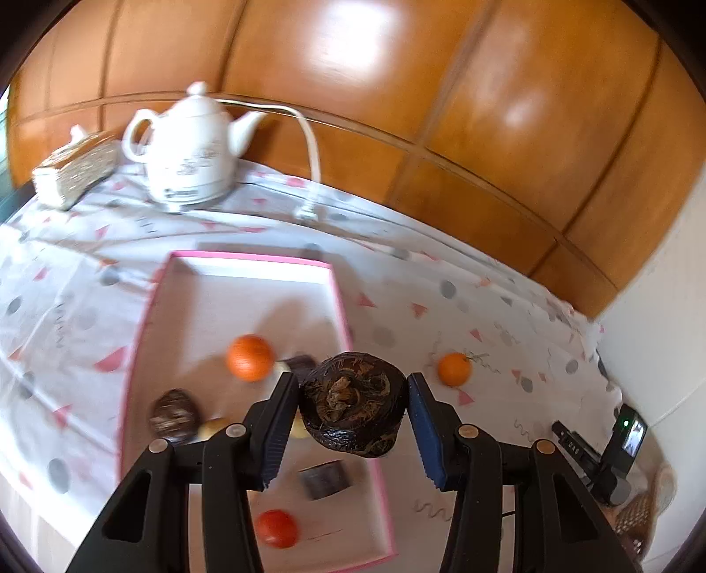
**Out of the surface at (289, 461) and the surface at (388, 213), which is closer in?**
The surface at (289, 461).

**Find a white teapot. Give the pixel, then the depth in metres. If it isn't there, say "skip".**
(190, 150), 0.279 metres

**Find a dark round fruit. Give the pixel, then the depth in metres. If it isn't there, say "skip".**
(173, 415), 0.153 metres

**i need the depth for the pink-edged white tray @ (247, 282)
If it isn't there, say "skip".**
0.287 metres.

**Compute the depth of the surface at (338, 500) in camera coordinates.**
0.173 metres.

